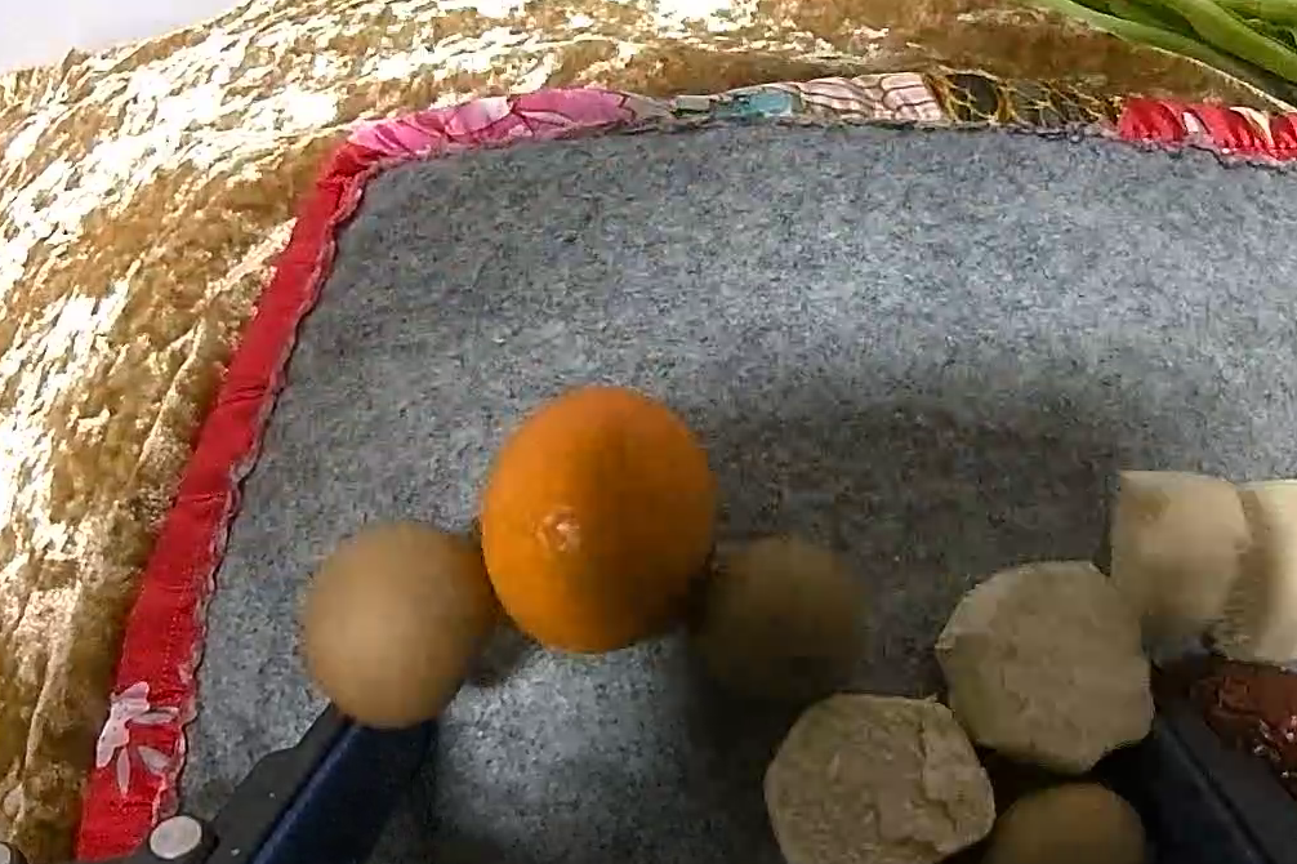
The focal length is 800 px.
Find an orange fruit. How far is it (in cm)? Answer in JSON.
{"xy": [601, 490], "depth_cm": 8.2}
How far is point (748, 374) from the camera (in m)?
0.121
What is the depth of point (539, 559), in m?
0.080
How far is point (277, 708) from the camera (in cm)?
9.2
